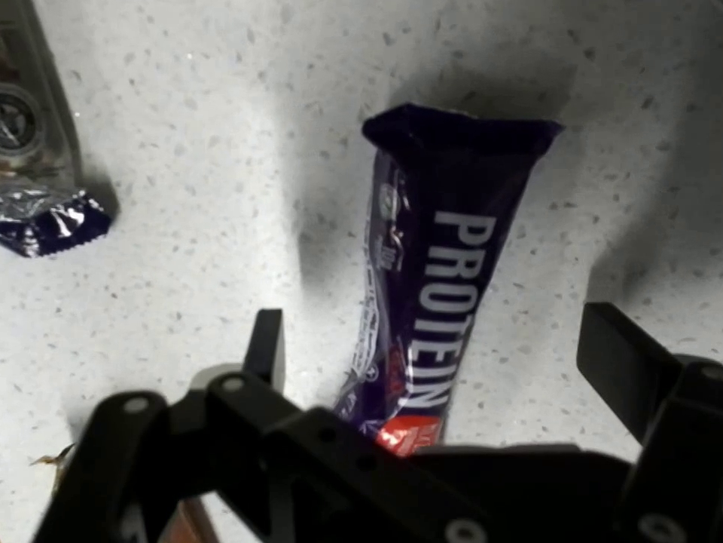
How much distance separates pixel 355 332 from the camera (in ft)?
0.603

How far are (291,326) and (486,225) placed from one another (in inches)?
2.99

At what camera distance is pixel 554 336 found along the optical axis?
0.178 metres

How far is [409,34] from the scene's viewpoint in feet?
0.470

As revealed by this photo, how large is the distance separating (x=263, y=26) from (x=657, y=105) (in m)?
0.105

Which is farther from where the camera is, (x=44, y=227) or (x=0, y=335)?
(x=0, y=335)

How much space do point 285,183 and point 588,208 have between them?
8.7 cm

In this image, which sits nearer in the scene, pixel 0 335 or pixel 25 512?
pixel 0 335

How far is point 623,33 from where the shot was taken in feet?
0.457

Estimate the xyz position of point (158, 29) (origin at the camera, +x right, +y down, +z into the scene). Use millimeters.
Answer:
(-56, -66, 148)

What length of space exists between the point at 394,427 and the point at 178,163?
0.101 meters

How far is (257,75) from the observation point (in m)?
0.151

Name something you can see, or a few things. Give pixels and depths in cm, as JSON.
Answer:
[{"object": "purple protein bar", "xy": [444, 279], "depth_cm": 14.4}]

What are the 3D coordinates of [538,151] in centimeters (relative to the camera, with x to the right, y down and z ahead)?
(4.4, -3.0, 14.1)

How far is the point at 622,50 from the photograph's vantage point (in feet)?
0.463

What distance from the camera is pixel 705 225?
0.519 feet

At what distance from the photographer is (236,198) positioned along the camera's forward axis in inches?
6.57

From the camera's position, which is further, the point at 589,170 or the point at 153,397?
the point at 589,170
